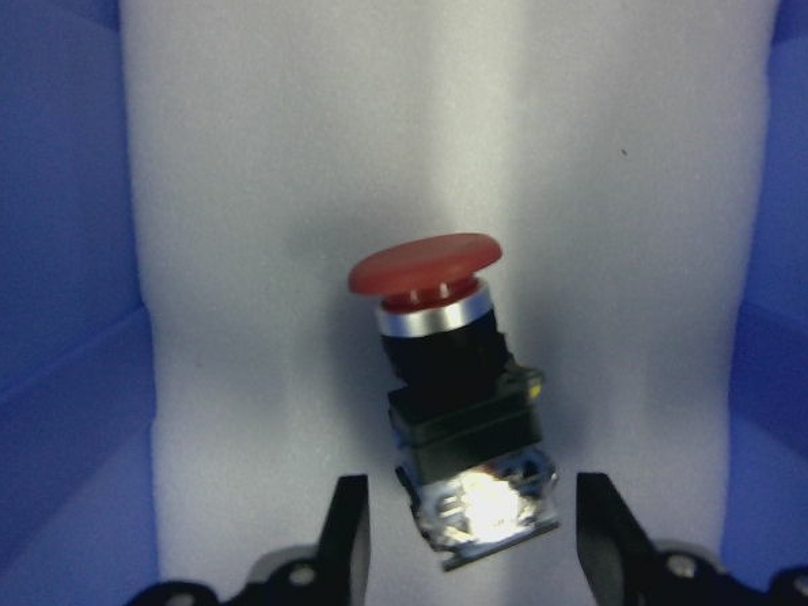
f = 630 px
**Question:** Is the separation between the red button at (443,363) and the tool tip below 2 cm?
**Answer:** nope

